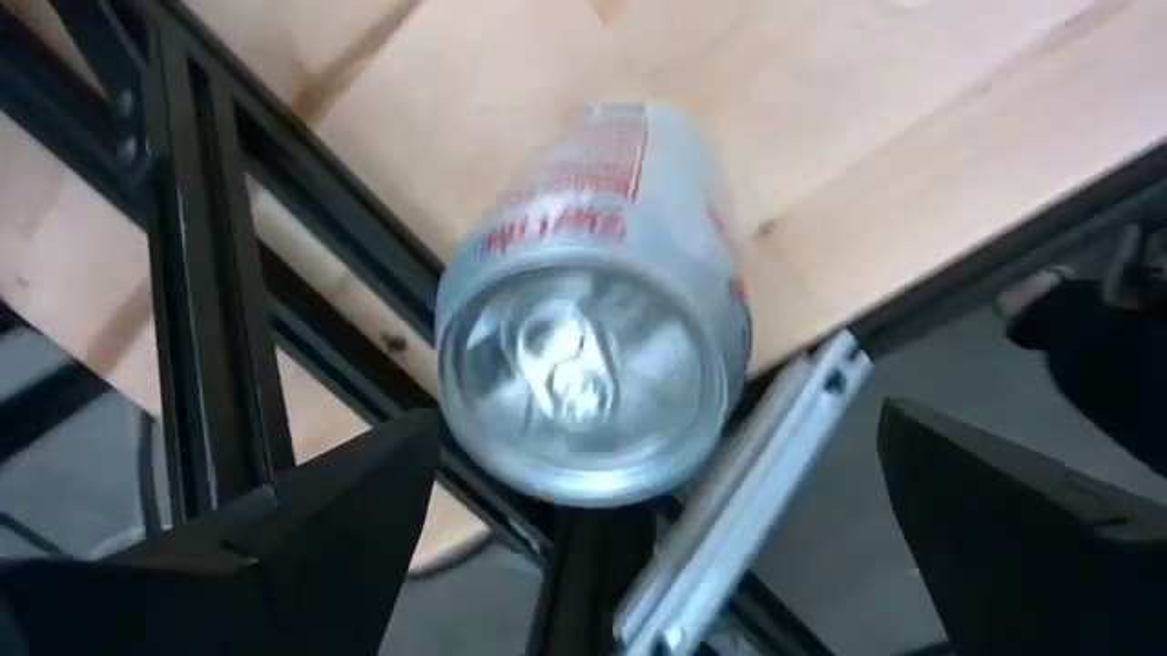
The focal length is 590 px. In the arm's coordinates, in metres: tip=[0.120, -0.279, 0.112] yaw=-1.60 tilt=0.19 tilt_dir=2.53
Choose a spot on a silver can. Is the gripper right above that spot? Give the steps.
Silver can: pixel (593, 301)
Spot straight below the gripper: (642, 412)
Offset right in the picture ≈ -0.010 m
Offset up in the picture ≈ 0.022 m
Picture right, in the arm's axes = (cos(yaw), sin(yaw)) = (cos(-1.60), sin(-1.60)) = (-0.029, -1.000)
Picture up, in the arm's axes = (-sin(yaw), cos(yaw)) = (1.000, -0.029)
Move = offset right × picture right + offset up × picture up = -0.010 × (-0.029, -1.000) + 0.022 × (1.000, -0.029) = (0.022, 0.009) m
New position = tip + move = (0.120, -0.279) + (0.022, 0.009) = (0.142, -0.270) m
Distance to move = √(0.022² + 0.009²) = 0.024 m
Lined up (within 0.02 m)? 0.024 ≥ 0.02, so no
